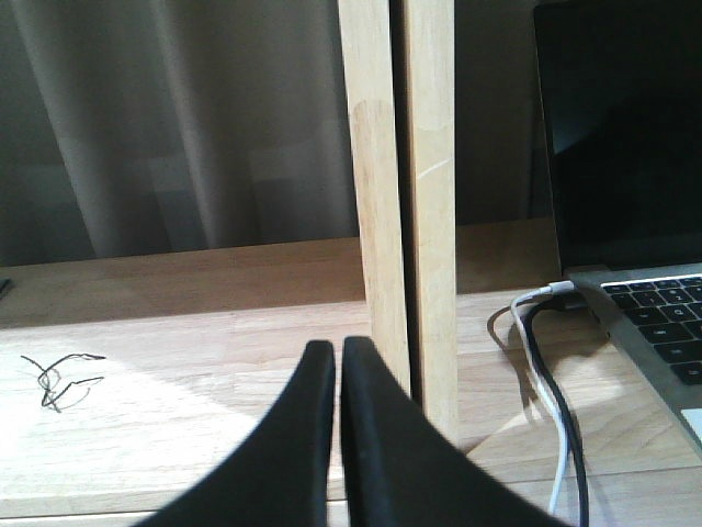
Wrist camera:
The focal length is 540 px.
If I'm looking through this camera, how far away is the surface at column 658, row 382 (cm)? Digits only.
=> 31.9
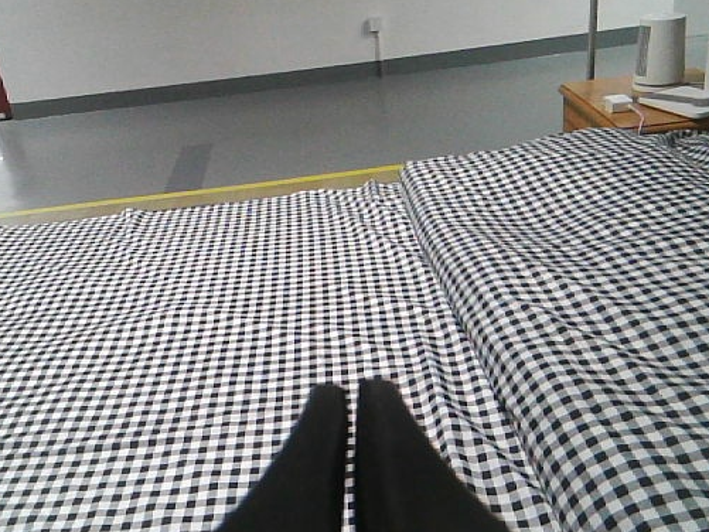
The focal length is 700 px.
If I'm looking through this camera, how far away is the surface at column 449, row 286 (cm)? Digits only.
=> 102.4
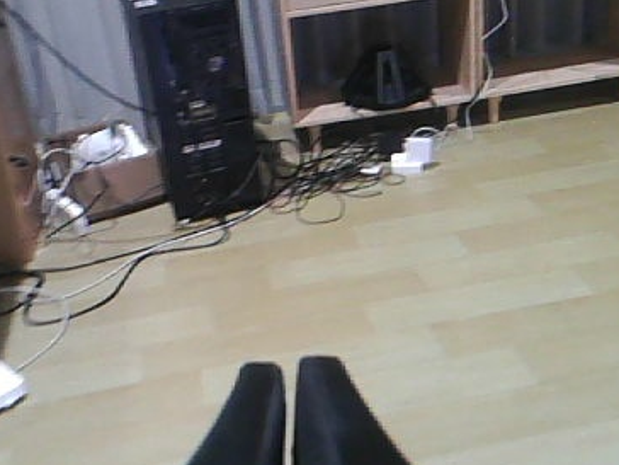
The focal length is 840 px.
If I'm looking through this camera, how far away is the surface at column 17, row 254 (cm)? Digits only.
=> 220.9
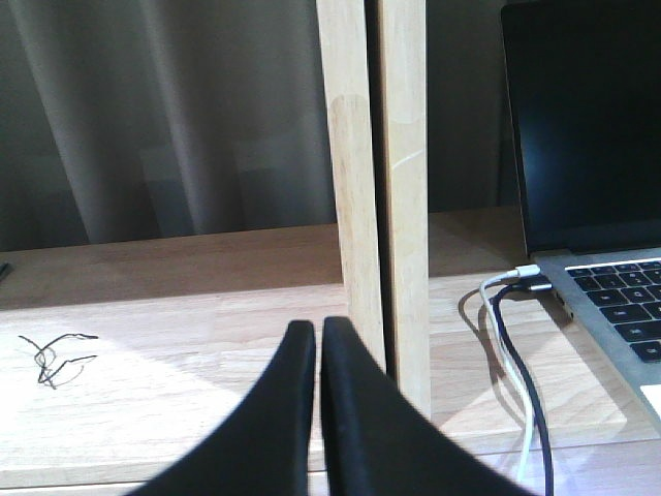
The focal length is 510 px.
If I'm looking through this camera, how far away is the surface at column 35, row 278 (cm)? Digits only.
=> 52.2
